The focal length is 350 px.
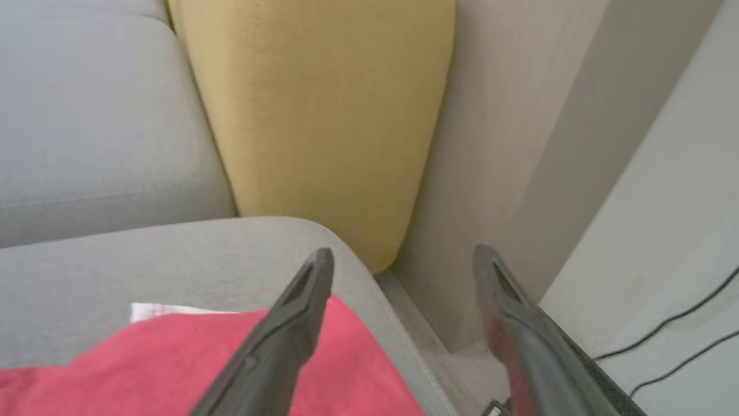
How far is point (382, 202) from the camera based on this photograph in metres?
0.578

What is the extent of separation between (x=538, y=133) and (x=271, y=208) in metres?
0.379

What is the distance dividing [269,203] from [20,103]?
42.8 centimetres

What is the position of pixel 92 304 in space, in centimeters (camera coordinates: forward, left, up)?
(28.6, 22.1, -7.7)

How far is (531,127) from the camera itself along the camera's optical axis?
0.390 meters

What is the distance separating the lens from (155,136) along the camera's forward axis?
575 mm

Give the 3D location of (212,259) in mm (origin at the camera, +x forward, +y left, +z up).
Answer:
(356, 156, -52)

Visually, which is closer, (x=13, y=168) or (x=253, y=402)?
(x=253, y=402)

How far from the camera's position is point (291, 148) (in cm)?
47.9

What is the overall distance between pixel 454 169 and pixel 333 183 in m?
0.182

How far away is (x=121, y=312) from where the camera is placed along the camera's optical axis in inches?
11.13

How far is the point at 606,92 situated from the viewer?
0.365 meters

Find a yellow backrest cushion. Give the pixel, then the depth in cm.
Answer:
(313,88), 43.7 cm

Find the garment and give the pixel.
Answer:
(123, 385)

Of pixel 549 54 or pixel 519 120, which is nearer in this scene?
pixel 549 54

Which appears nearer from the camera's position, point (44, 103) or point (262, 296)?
point (262, 296)

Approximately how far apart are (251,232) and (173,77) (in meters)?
0.592

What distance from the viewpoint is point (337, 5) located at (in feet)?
1.290

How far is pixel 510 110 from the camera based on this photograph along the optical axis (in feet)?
1.351
